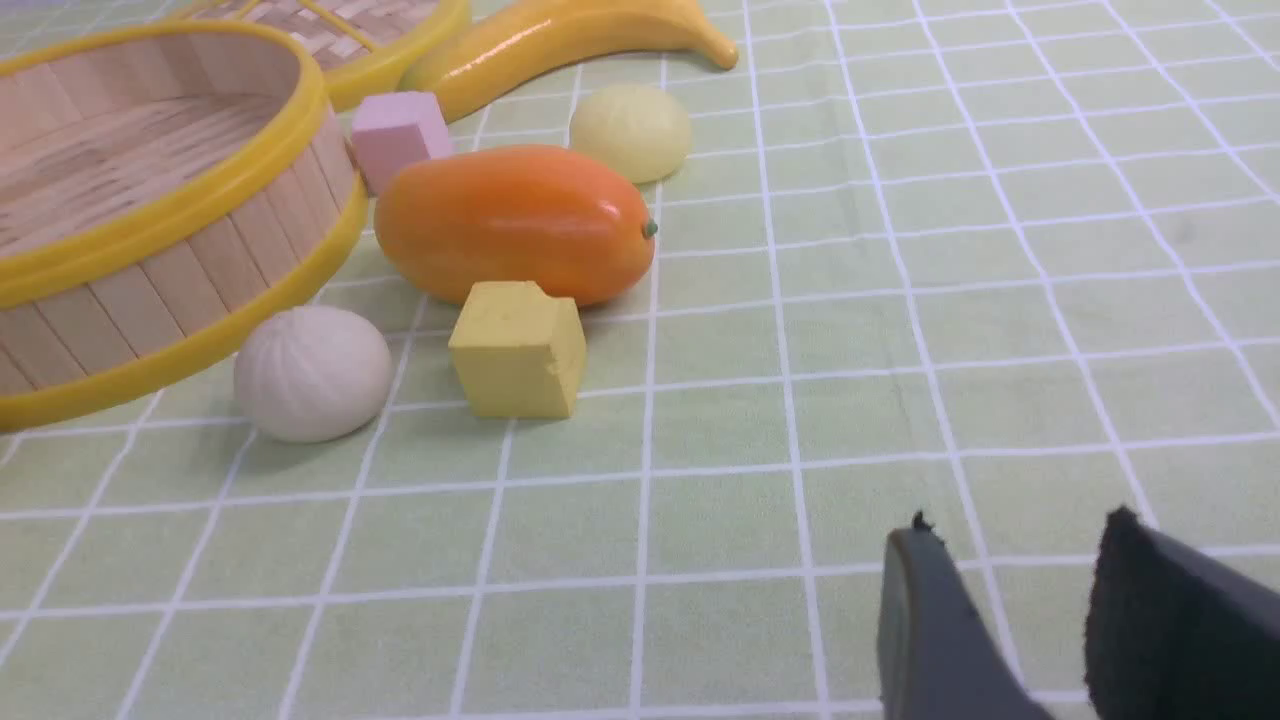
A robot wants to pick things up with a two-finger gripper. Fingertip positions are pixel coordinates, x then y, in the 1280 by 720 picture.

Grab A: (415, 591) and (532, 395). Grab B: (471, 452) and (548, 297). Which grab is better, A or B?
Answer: B

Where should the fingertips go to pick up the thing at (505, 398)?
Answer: [[453, 378], [589, 400]]

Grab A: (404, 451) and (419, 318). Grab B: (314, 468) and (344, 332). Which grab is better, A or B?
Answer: B

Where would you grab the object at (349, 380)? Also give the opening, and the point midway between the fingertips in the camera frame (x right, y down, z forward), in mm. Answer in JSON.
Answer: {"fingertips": [[230, 439], [399, 337]], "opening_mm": 68, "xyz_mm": [-123, 3, 330]}

